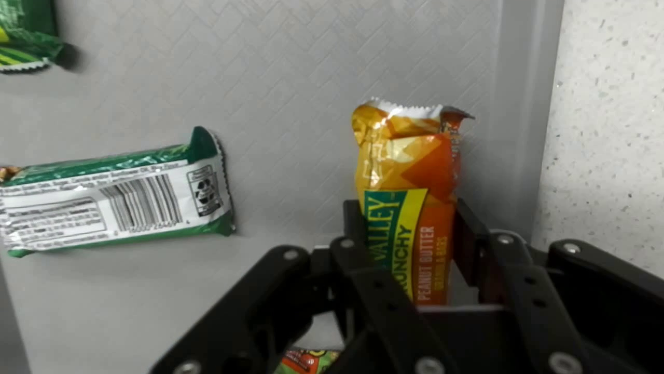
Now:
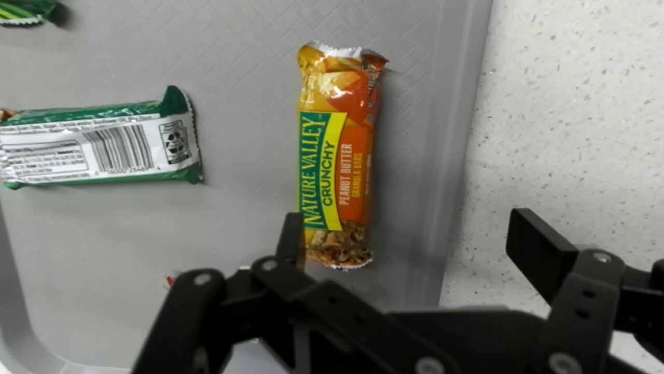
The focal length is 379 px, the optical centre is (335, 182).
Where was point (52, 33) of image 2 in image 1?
[59, 77]
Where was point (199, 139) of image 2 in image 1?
[230, 185]
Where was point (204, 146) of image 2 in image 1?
[235, 191]
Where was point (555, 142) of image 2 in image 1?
[633, 158]
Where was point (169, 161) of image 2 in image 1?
[199, 213]
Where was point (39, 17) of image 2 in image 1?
[45, 61]
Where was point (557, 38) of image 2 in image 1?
[629, 43]
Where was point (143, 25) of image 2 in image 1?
[163, 61]
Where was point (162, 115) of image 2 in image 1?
[190, 161]
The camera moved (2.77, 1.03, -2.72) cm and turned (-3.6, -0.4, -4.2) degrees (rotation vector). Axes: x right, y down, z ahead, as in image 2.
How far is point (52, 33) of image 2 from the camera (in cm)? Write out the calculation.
Match in image 1: (59, 77)
Lens distortion: small
Corrected for the turn = (59, 77) rotated by (3.6, 0.4, 4.2) degrees = (67, 31)
Parallax in x = 67 − 52 = 15 px
Pixels from centre = 67 − 335 = -268 px
Depth = (focal length × move right − pixels from centre × move ahead) ÷ parallax = (379 × 2.77 − (-268) × (-2.72)) ÷ 15 = (1049.83 − 728.96) ÷ 15 = 320.87 ÷ 15 = 21.4 cm
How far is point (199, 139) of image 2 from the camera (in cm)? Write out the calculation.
Match in image 1: (230, 185)
Lens distortion: small
Corrected for the turn = (230, 185) rotated by (3.6, 0.4, 4.2) degrees = (234, 154)
Parallax in x = 234 − 199 = 35 px
Pixels from centre = 234 − 335 = -101 px
Depth = (focal length × move right − pixels from centre × move ahead) ÷ parallax = (379 × 2.77 − (-101) × (-2.72)) ÷ 35 = (1049.83 − 274.72) ÷ 35 = 775.11 ÷ 35 = 22.1 cm
